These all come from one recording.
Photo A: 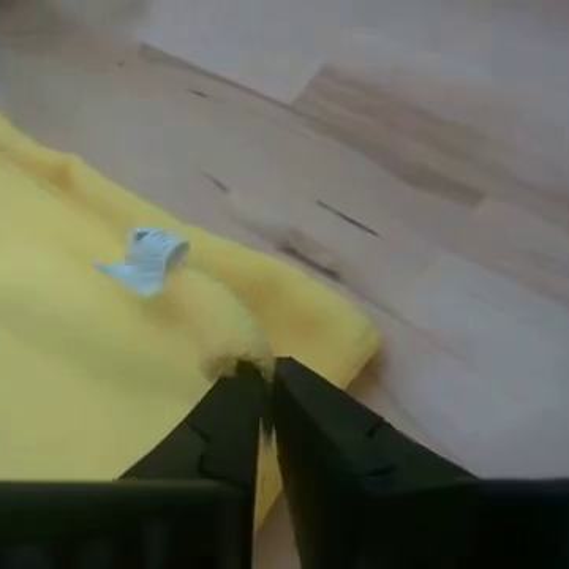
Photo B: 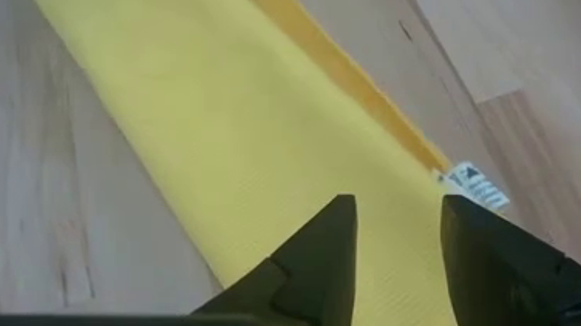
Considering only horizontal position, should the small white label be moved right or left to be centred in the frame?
left
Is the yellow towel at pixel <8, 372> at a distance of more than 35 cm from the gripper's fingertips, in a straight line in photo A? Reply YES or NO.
NO
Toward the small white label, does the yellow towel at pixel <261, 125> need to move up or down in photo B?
down
